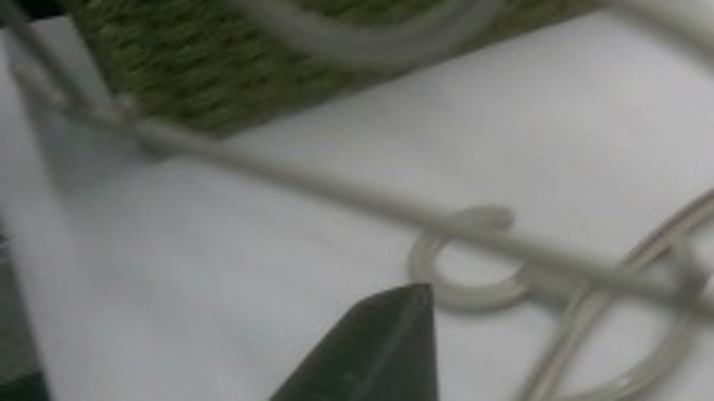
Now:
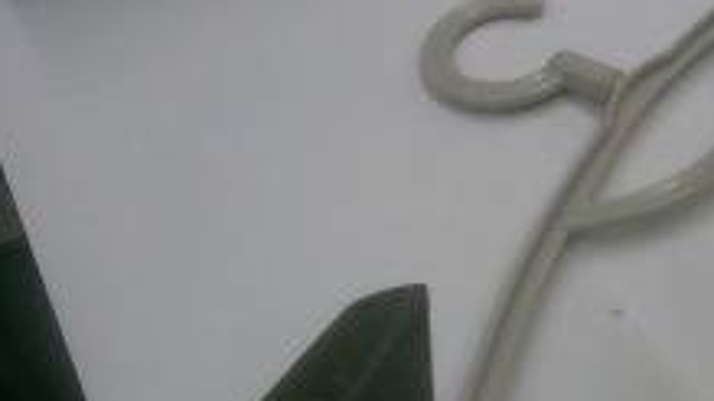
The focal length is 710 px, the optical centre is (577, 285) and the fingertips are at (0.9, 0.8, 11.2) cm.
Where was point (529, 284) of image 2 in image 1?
out of view
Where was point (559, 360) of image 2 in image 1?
out of view
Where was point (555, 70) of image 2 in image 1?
[524, 278]
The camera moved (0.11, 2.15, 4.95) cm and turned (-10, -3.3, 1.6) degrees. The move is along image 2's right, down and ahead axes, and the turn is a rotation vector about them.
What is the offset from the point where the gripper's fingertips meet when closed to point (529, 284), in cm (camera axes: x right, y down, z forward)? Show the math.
Match in image 1: out of view, so can't triangulate
Estimated depth ≈ 21.2 cm
Right of the camera = (x − centre x) × depth / focal length = (529 − 577) × 21.2 / 710 = -1.4 cm
Down from the camera = (y − centre y) × depth / focal length = (284 − 285) × 21.2 / 710 = 0.0 cm
Offset = (right, down, depth) − fingertips = (-1.4, 0.0, 21.2) − (0.9, 0.8, 11.2) = (-2.3, -0.8, 10.0) cm
Between the fingers? no
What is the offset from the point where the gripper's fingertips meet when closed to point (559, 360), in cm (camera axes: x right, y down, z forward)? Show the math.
Match in image 1: out of view, so can't triangulate
Estimated depth ≈ 20.0 cm
Right of the camera = (x − centre x) × depth / focal length = (559 − 577) × 20.0 / 710 = -0.5 cm
Down from the camera = (y − centre y) × depth / focal length = (360 − 285) × 20.0 / 710 = 2.1 cm
Offset = (right, down, depth) − fingertips = (-0.5, 2.1, 20.0) − (0.9, 0.8, 11.2) = (-1.4, 1.3, 8.8) cm
Between the fingers? no
